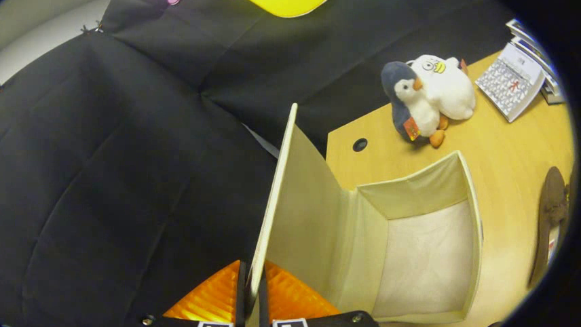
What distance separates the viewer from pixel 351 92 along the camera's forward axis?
80.1 centimetres

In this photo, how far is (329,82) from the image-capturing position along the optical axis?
0.79 meters

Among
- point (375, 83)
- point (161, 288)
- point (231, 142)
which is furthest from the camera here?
point (231, 142)

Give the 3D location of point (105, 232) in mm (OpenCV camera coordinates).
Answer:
(-586, 254, 501)

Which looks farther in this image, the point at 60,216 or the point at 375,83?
the point at 375,83

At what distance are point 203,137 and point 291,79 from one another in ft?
1.44

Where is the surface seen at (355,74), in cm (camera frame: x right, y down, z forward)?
(25.1, -37.3, 74.0)

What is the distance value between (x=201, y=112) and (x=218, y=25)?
43.1cm

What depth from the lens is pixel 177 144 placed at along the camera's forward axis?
30.09 inches

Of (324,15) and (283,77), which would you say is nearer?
(324,15)

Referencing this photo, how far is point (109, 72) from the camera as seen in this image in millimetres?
625

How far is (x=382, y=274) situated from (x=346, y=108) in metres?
0.71

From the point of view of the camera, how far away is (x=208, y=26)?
2.098 ft

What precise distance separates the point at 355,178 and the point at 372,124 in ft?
0.76

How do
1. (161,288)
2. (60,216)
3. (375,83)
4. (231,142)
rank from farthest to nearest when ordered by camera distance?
1. (231,142)
2. (375,83)
3. (161,288)
4. (60,216)

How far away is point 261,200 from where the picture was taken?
935 millimetres

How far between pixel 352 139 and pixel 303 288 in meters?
0.72

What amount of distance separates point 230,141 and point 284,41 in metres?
0.52

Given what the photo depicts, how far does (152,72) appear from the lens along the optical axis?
756 millimetres

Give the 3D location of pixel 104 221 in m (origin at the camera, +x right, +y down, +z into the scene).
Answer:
(-0.591, 0.213, 0.512)

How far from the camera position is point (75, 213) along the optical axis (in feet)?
1.47

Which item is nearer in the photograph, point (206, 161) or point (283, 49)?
point (283, 49)

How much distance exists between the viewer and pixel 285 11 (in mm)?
583
